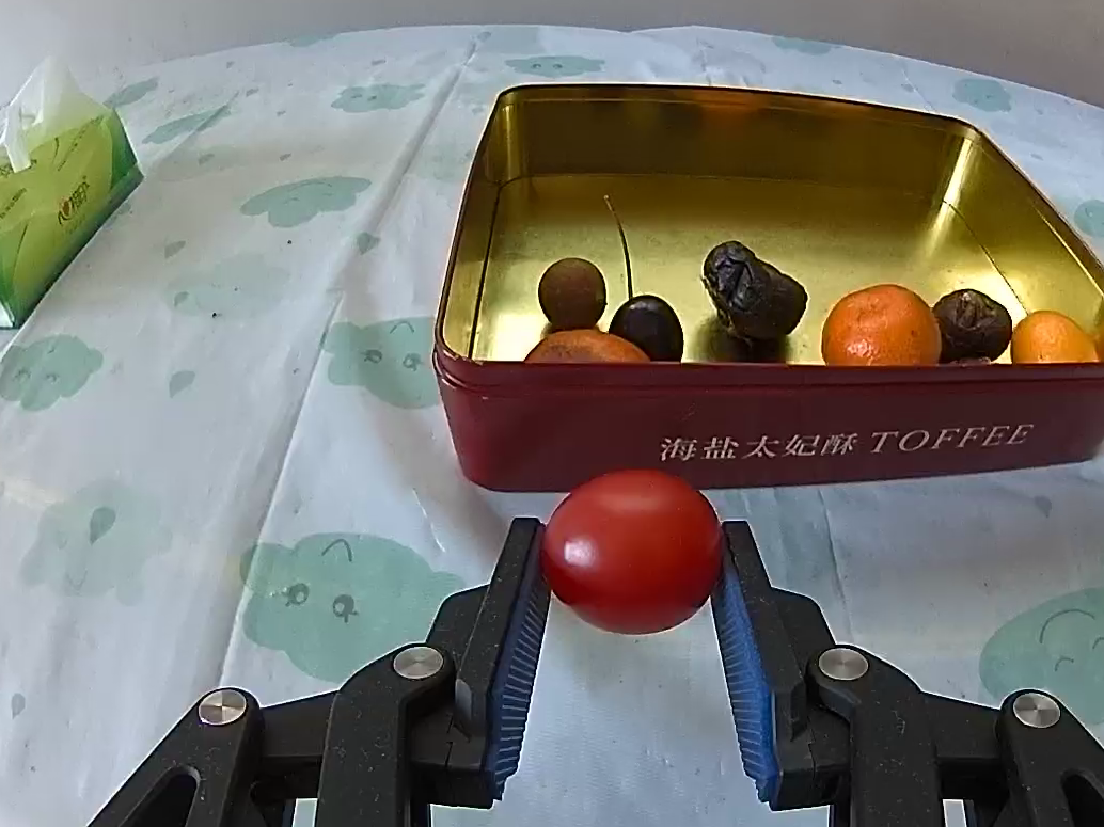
depth of the red cherry tomato
a) 10 cm
b) 20 cm
a)
Before I do anything, I need to know how wide the red cherry tomato is.
a) 3 cm
b) 5 cm
a)
